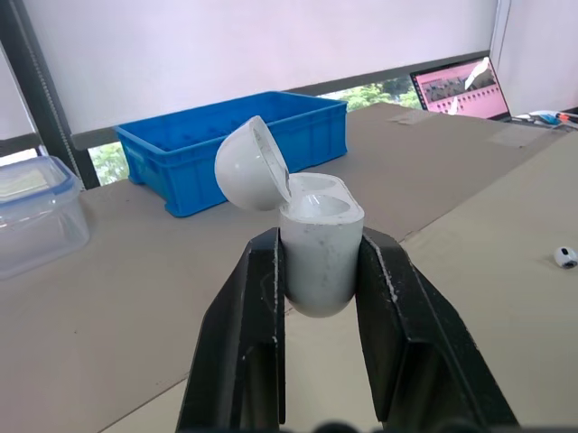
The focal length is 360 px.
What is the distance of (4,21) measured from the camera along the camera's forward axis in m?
0.509

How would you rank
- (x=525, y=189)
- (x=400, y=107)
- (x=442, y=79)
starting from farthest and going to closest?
(x=442, y=79)
(x=400, y=107)
(x=525, y=189)

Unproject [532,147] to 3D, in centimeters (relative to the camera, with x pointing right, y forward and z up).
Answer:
(34.9, 51.1, 10.2)

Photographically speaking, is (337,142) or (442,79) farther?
(442,79)

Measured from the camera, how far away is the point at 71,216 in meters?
0.381

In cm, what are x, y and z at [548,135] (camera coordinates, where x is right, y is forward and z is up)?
(40.0, 54.8, 12.8)

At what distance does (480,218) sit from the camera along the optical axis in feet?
1.176

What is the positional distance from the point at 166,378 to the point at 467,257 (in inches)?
10.09

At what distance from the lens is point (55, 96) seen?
568mm

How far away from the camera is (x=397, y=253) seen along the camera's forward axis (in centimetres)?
7.7

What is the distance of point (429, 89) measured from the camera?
3.290ft

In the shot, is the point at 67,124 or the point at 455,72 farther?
the point at 455,72

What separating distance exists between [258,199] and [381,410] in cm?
5.1

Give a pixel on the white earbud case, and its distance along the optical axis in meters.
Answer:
(316, 257), 0.079 meters

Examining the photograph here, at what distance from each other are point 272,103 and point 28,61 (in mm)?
386

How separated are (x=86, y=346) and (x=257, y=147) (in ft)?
0.858

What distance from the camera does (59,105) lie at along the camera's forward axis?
575 millimetres

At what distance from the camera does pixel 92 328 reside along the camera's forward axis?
28.0 cm
